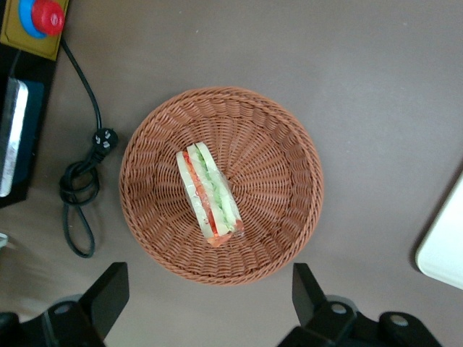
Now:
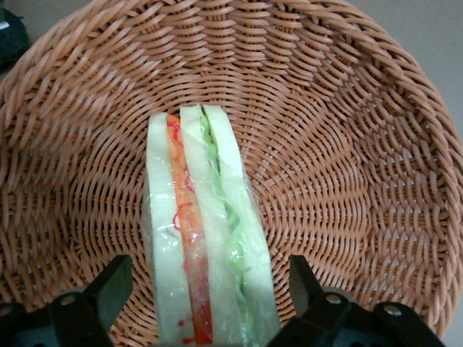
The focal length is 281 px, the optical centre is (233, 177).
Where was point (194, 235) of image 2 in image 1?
[203, 196]
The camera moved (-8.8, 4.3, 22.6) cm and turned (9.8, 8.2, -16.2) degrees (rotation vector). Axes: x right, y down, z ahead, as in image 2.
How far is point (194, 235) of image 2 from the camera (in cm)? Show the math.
In image 1: (203, 196)
Lens distortion: small
With the camera's turn undone = (203, 196) rotated by (-9.8, -8.2, 16.2) degrees = (149, 230)
Disparity in x = 149 - 194 = -45 px
Pixels from centre = 149 - 233 = -84 px
Depth = (focal length × move right - pixels from centre × move ahead) / disparity = (281 × (-8.8) - (-84) × 22.6) / (-45) = (-2472.8 - (-1898.4)) / (-45) = -574.4 / (-45) = 12.8 cm
